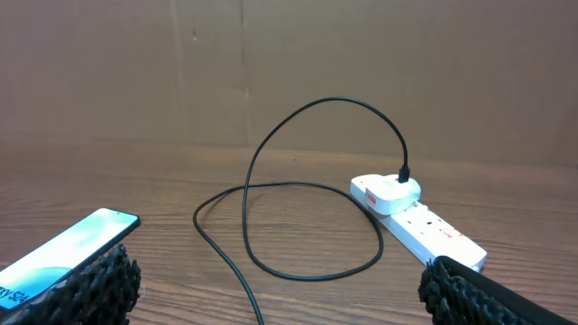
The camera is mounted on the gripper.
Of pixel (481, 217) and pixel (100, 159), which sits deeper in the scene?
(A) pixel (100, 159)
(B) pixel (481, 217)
A
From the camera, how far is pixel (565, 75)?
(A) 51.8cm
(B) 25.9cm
A
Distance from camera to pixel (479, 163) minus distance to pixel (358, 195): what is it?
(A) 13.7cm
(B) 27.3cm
A
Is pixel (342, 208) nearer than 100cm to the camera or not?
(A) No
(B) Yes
B
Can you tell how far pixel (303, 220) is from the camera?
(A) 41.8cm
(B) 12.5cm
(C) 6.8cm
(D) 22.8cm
A
